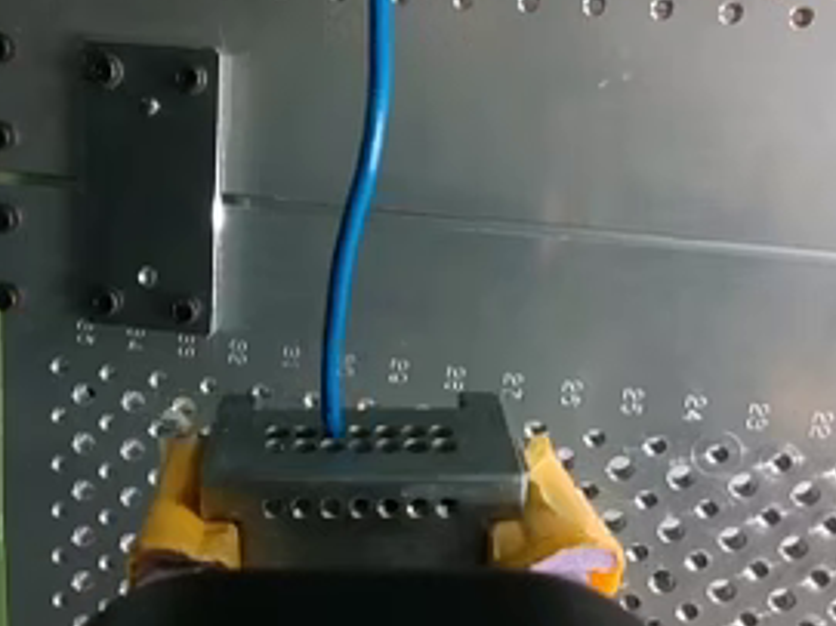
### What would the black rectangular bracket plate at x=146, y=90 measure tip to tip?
3.8 inches

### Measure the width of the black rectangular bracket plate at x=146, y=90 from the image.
1.9 inches

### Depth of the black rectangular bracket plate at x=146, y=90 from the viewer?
12.5 inches

